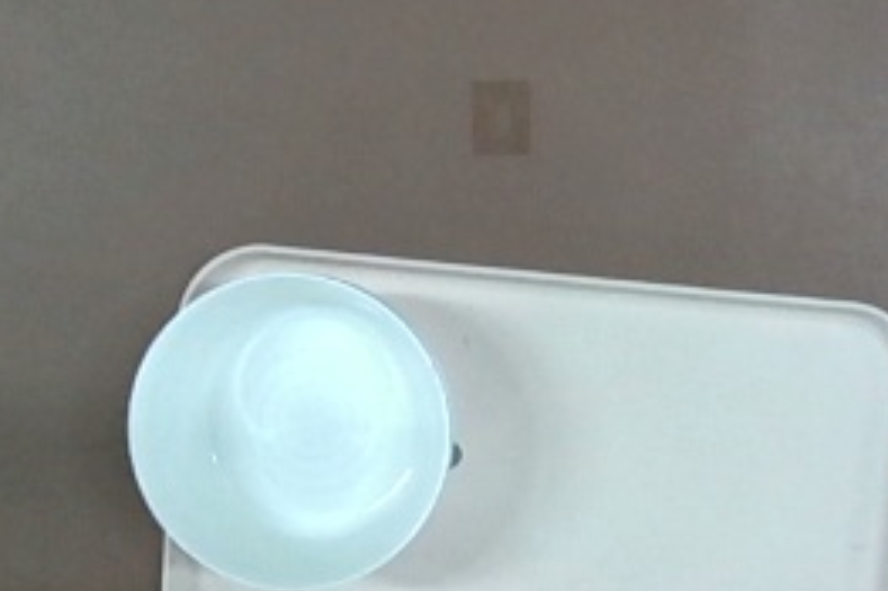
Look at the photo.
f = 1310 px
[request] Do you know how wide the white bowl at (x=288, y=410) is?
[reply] 11.8 cm
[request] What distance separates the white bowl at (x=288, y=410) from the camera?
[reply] 52.4 cm
